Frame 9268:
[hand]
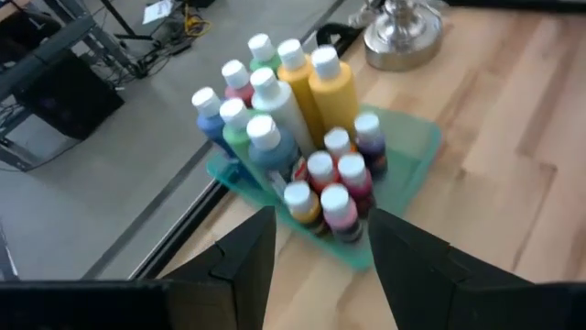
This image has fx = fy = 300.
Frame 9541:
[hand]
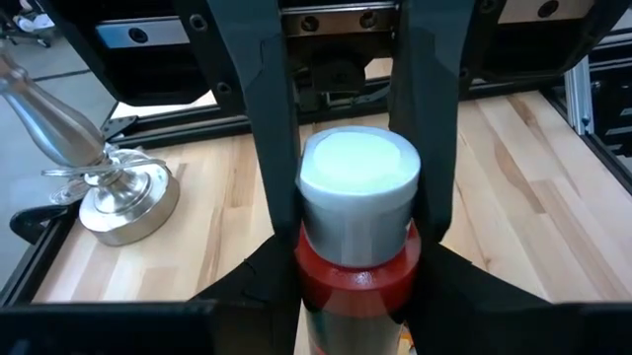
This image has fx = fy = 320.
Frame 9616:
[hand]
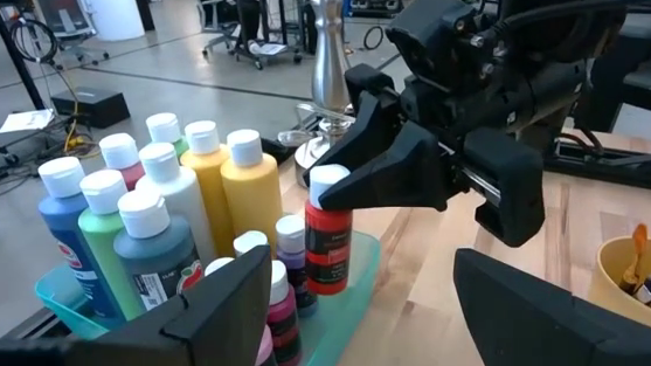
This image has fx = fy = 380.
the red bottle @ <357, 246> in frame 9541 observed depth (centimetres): 7
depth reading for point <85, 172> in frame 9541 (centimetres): 38
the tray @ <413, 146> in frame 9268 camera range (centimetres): 40
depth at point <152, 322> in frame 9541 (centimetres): 4
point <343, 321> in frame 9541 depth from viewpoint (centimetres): 8
